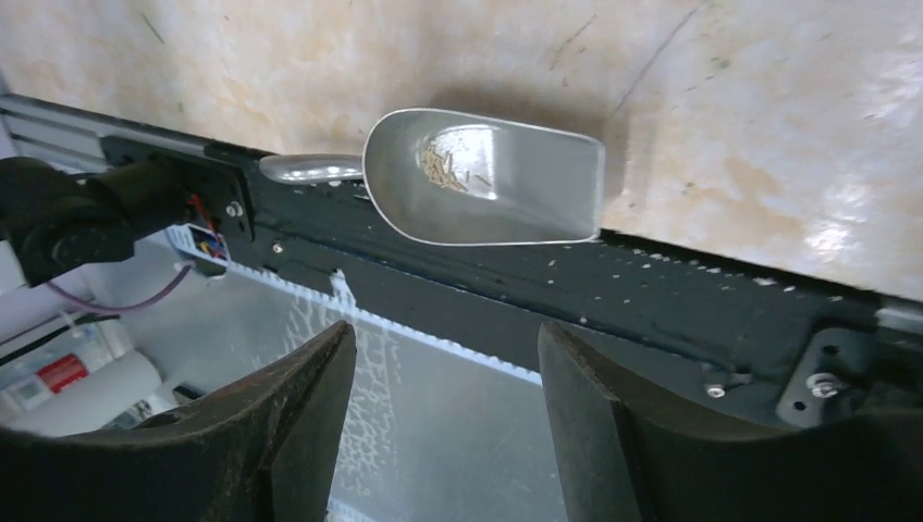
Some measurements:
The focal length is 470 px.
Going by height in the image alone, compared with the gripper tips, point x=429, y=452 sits lower.
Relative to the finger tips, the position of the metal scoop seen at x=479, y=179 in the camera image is higher.
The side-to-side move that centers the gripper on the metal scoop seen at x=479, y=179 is 1.5 cm to the right.
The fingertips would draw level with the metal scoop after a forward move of 14.9 cm.
